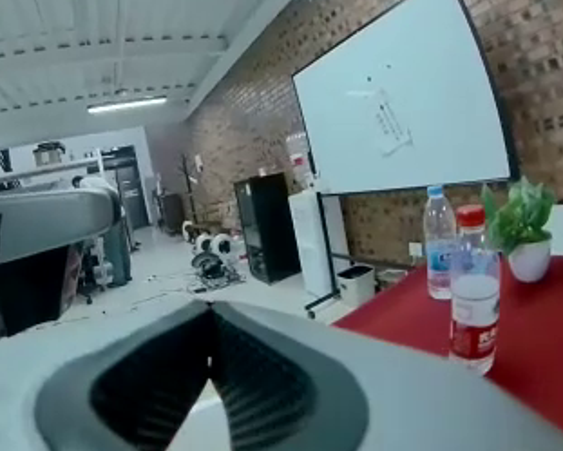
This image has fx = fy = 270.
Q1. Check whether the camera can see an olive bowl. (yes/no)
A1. no

